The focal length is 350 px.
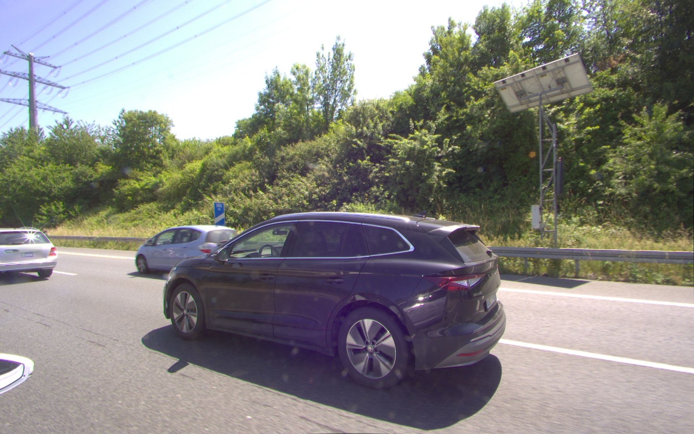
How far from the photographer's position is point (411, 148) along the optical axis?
17722 mm

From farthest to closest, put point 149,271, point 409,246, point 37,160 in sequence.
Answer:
point 37,160 → point 149,271 → point 409,246

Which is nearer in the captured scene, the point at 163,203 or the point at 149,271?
the point at 149,271

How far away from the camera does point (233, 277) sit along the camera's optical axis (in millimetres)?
4245

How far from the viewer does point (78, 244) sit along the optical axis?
26510 mm

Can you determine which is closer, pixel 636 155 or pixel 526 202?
pixel 636 155

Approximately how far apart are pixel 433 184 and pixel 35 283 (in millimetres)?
14838

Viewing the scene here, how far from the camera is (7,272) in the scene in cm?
970

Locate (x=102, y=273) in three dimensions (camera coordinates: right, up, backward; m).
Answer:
(-7.59, -1.49, -11.00)

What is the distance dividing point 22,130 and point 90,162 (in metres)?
25.0

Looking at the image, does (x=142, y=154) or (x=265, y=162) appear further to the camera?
(x=142, y=154)

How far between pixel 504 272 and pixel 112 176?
43.5m

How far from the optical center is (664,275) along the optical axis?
917cm

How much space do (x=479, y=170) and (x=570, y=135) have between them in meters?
3.97

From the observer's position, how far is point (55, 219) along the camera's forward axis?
125 feet

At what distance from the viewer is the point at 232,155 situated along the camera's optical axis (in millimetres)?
28564

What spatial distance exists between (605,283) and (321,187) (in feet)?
44.5

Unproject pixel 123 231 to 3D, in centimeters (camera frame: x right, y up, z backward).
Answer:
(-1528, -54, -2419)

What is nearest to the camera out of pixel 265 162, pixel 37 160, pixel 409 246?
pixel 409 246

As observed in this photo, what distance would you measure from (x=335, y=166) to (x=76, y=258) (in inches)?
526

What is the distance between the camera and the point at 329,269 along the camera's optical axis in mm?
3427

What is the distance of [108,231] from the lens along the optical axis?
29263 mm

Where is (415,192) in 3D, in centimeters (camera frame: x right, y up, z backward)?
(339, 150, -1754)
